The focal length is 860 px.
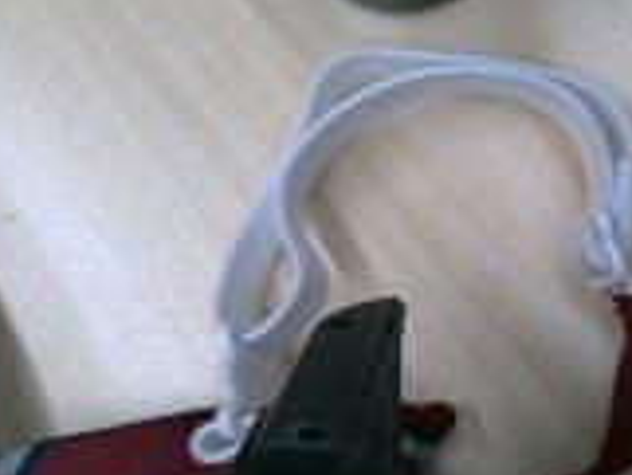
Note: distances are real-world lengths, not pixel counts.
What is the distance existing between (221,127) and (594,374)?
74mm

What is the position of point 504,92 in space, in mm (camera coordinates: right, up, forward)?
(30, 23, 135)

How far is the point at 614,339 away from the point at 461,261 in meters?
0.028

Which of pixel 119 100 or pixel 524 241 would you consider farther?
pixel 119 100

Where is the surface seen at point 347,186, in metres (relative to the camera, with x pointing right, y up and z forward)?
(0.006, 0.008, 0.143)

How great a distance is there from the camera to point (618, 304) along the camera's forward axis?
12.6cm

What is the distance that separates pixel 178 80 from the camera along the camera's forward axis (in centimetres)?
15.4

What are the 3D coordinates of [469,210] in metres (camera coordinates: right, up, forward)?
(0.025, 0.005, 0.138)

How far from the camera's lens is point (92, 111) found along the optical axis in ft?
0.515

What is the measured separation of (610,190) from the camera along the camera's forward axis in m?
0.126

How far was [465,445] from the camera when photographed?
0.433 ft

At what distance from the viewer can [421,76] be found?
0.136m

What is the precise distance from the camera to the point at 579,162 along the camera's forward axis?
13.4 centimetres

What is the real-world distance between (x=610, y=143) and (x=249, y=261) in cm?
6.1

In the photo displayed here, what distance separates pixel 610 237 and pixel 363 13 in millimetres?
57

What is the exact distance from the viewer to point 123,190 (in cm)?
15.4

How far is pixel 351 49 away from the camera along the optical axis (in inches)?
5.48

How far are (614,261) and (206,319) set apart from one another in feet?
0.221

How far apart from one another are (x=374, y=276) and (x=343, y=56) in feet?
0.116

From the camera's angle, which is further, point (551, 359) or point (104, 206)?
point (104, 206)
